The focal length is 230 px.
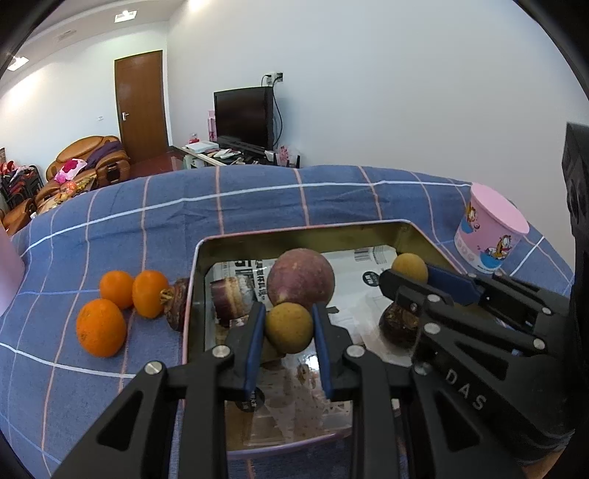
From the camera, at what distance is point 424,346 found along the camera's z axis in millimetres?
68

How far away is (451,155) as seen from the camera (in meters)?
0.703

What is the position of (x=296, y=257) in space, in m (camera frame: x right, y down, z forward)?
(0.006, 0.004, 0.148)

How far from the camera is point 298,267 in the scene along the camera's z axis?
14.3 centimetres

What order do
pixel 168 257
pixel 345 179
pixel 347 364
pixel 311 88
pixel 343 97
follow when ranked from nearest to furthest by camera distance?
pixel 347 364 → pixel 168 257 → pixel 345 179 → pixel 343 97 → pixel 311 88

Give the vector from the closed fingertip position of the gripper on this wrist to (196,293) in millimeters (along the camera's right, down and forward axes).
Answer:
(-60, -8, 8)

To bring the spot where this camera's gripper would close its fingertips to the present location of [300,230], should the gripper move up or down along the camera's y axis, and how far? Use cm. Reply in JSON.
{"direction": "up", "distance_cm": 5.2}

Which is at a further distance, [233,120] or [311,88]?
[233,120]

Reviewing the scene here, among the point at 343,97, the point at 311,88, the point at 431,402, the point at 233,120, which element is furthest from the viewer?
the point at 233,120

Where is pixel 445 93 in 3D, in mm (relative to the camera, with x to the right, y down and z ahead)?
(653, -657, 582)

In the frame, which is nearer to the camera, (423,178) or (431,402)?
(431,402)

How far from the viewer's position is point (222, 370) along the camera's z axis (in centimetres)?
6.9

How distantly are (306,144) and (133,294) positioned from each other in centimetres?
136.9

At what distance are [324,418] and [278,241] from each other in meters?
0.139

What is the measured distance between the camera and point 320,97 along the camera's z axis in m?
1.060

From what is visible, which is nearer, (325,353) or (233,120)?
(325,353)

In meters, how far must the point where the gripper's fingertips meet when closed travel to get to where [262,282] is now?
0.064

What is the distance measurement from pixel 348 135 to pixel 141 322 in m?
1.215

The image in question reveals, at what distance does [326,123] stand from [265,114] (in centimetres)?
41.0

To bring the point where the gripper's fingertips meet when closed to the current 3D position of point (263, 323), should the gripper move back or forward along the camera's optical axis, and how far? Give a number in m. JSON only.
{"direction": "back", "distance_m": 0.027}

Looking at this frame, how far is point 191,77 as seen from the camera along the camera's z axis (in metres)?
2.022

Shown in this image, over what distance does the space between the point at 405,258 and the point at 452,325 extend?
6.5 centimetres

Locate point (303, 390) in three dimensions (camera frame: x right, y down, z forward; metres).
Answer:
(0.010, 0.088, 0.124)

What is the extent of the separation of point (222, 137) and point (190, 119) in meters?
1.315

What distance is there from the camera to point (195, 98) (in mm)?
2123

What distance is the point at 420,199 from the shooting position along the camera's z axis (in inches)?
10.18

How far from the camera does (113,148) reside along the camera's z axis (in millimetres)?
2229
